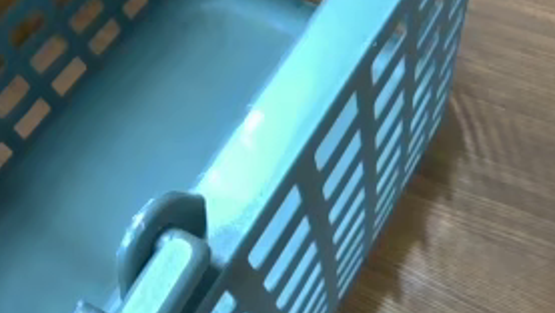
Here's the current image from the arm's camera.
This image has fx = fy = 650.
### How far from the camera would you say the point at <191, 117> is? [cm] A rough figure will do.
46 cm

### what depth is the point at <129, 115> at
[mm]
469 mm

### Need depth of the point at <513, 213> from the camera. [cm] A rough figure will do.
40 cm

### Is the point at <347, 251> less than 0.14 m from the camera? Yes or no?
no

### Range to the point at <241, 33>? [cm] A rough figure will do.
49 cm

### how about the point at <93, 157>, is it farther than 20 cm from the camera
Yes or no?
yes

